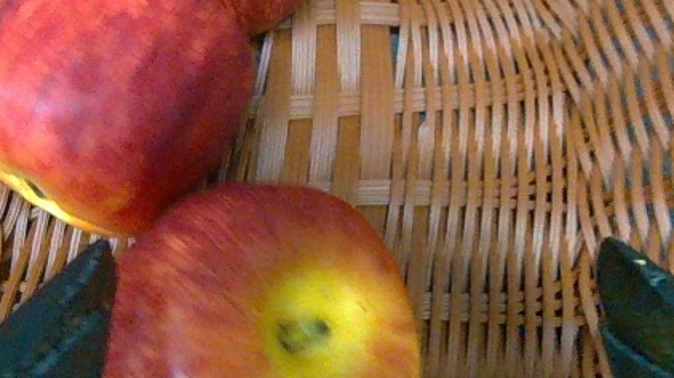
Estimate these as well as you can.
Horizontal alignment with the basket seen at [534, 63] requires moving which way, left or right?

right

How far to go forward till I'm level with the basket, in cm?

11.3 centimetres

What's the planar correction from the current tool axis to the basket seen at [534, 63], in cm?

right 7.3 centimetres, then down 2.0 centimetres

